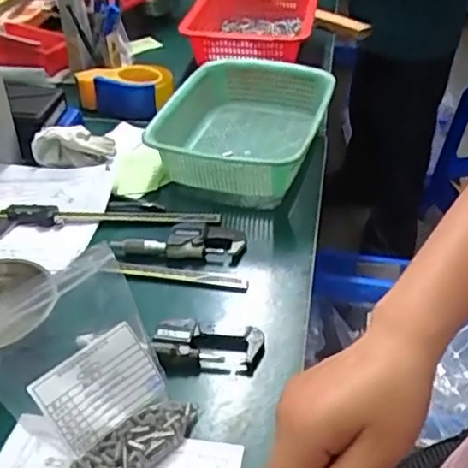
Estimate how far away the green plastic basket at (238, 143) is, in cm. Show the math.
Opposite edges: (143, 132), (318, 132)
Actual span: about 25.2 cm
Span in the image = 318 - 143 = 175 px
Focal length: about 640 px
Distance from the camera = focal length * actual span / span in the image = 640 * 25.2 / 175 = 92.2 cm
